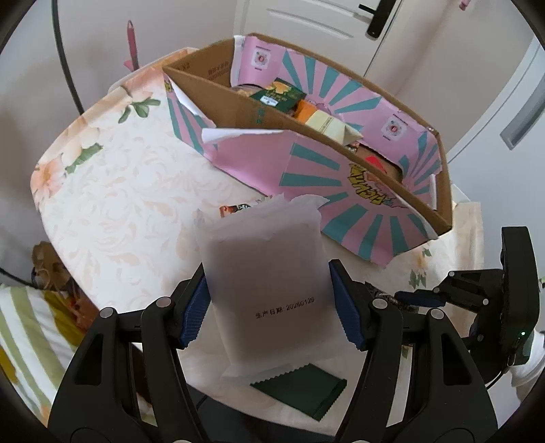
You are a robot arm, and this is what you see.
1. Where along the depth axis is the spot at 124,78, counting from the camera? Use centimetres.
About 23.6 centimetres
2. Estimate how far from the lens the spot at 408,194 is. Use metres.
About 0.132 metres
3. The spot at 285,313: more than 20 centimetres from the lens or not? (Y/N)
N
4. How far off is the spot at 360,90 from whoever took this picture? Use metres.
About 0.232 metres
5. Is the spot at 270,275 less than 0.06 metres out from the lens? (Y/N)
N
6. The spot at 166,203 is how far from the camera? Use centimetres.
About 20.0 centimetres
